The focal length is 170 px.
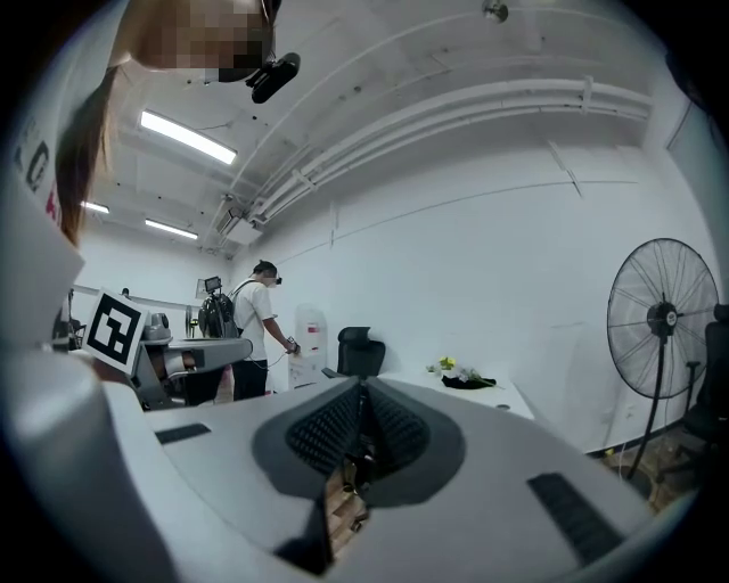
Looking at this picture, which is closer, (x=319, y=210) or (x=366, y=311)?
(x=366, y=311)

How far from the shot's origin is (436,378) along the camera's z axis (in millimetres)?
1107

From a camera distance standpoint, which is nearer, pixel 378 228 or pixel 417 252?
pixel 417 252

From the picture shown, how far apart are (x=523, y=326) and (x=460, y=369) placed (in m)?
0.548

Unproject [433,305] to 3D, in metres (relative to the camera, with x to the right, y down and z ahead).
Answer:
(0.546, 0.116, 1.331)

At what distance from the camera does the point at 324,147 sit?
2114 millimetres

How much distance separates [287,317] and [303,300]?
0.436 m

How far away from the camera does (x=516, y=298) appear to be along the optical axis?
1000 mm

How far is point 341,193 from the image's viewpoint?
228.5 centimetres

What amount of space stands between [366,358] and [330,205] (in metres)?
2.072

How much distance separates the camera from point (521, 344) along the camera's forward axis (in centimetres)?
92.6

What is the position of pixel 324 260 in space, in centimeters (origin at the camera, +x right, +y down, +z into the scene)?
(-53.8, -40.2, 215.5)

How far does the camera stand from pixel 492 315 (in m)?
1.075

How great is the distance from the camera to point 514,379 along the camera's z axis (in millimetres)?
895

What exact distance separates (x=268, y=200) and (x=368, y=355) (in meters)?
2.501

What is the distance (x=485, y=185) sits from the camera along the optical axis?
1239 millimetres

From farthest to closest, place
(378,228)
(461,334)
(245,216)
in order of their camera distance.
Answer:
(245,216) > (378,228) > (461,334)
